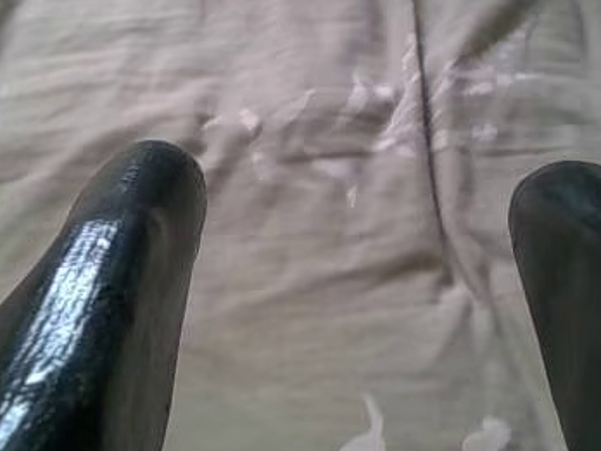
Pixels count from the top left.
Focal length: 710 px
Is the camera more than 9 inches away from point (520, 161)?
yep

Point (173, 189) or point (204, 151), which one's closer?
point (173, 189)

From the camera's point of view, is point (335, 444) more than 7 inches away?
yep

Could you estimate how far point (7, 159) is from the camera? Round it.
17 inches

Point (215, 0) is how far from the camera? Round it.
20 inches

